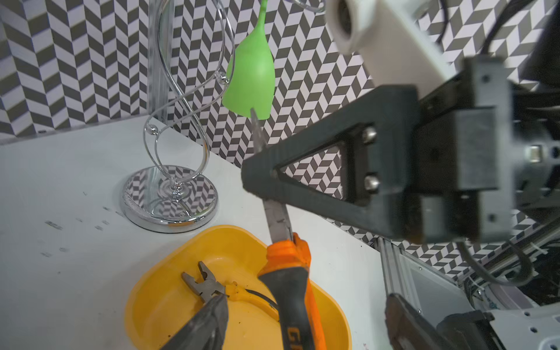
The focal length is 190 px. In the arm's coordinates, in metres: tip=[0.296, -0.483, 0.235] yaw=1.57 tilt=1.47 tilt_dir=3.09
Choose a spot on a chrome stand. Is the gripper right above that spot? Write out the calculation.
Chrome stand: at (169, 197)
Spot straight below the gripper: (297, 299)
Error right in the picture ≈ -0.158 m
Error up in the picture ≈ 0.224 m
Picture right, in the arm's axes = (cos(yaw), sin(yaw)) = (cos(1.57), sin(1.57)) = (0.001, 1.000)
Picture up, in the arm's axes = (-sin(yaw), cos(yaw)) = (-1.000, 0.001)
Move = error right × picture right + error up × picture up = -0.158 × (0.001, 1.000) + 0.224 × (-1.000, 0.001) = (-0.224, -0.158) m
Goal = tip + move = (0.296, -0.483) + (-0.224, -0.158) = (0.072, -0.641) m
Length of the move = √((-0.224)² + (-0.158)²) = 0.274 m
Lined up (within 0.02 m)? 0.274 ≥ 0.02, so no
